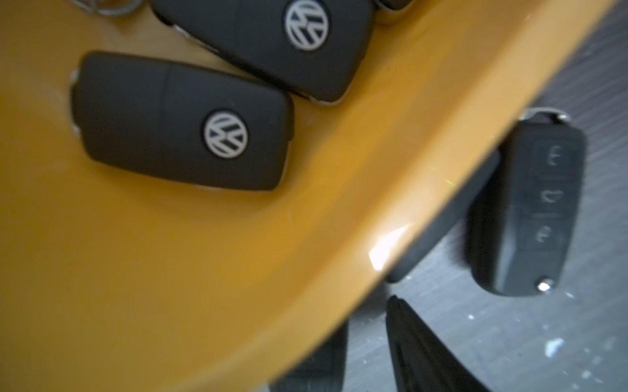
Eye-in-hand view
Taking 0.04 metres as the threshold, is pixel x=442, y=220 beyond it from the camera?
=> Yes.
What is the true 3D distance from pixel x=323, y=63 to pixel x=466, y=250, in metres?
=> Roughly 0.093 metres.
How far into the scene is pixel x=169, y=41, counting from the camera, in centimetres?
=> Roughly 6.8 centimetres.
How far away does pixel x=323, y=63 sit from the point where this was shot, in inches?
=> Roughly 2.5 inches.
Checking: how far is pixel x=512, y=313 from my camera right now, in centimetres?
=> Roughly 10.4 centimetres.
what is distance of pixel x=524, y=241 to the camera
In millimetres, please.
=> Roughly 77 millimetres.
